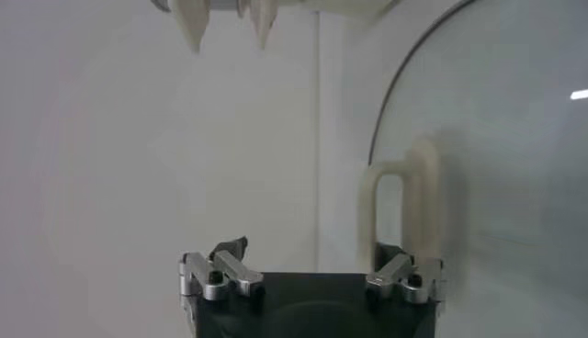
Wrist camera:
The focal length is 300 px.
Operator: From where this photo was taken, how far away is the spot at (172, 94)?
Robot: 55.9 cm
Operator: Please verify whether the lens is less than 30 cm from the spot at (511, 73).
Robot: yes
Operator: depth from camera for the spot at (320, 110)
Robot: 56.6 cm
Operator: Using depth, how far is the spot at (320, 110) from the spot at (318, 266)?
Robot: 30.2 cm
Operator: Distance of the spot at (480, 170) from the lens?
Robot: 19.1 cm
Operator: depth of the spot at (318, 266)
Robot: 59.3 cm
